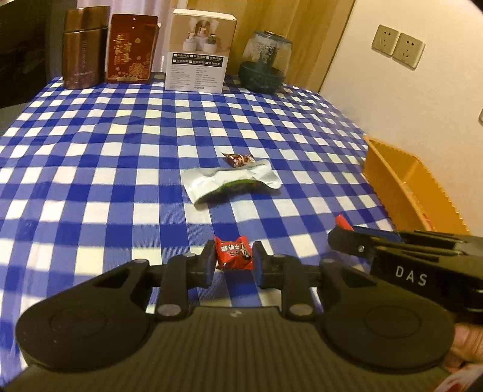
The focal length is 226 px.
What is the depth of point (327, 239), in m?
0.251
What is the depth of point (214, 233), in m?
0.225
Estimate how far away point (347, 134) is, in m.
0.519
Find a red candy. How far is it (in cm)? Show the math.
Location: (233, 252)
Edges: (233, 241), (233, 270)
Size in pixels = 270 - 241 = 29 px
Actual size ~ 1.9 cm
Depth = focal length * actual size / size in pixels = 226 * 1.9 / 29 = 14.8 cm
